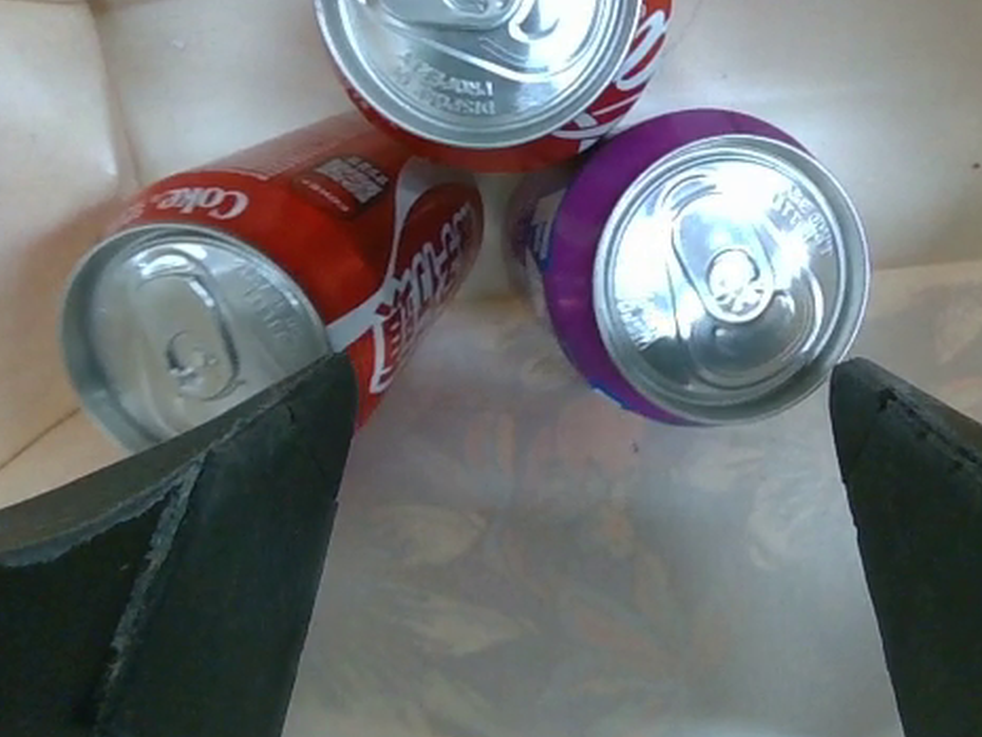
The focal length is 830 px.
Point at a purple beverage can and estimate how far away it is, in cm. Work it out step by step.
Position in the image: (693, 265)
Endpoints: (629, 128), (766, 414)
Apparent size = √((766 - 629)² + (414 - 128)²) = 317 px
True size ≈ 5.8 cm
Depth = focal length × true size / apparent size = 830 × 5.8 / 317 = 15.2 cm
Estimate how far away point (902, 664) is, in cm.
11.5
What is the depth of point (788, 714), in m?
0.144
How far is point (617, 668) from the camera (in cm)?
15.2
